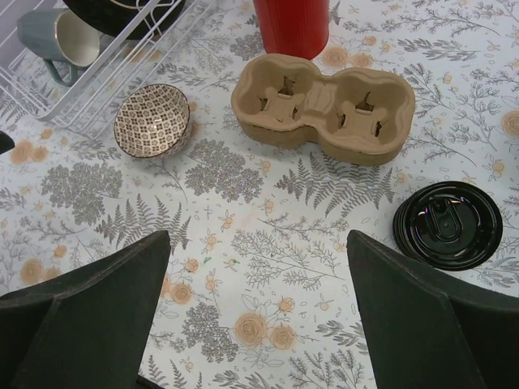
A grasp on the patterned bowl at (152, 127) requires a jaw opening of about 11 centimeters.
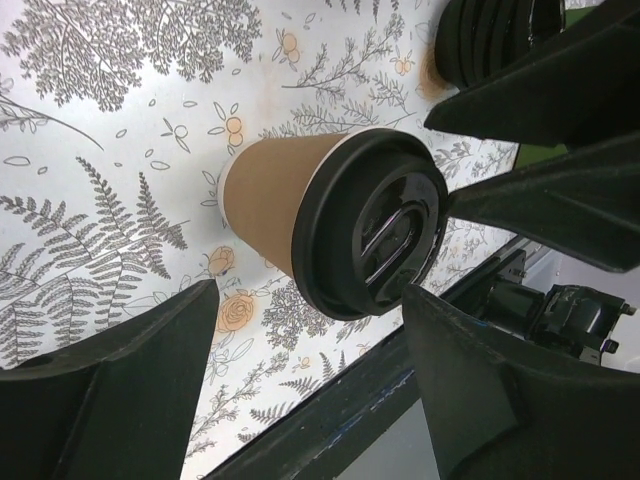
A grasp on the takeout coffee requires a jaw opening of about 10 centimeters.
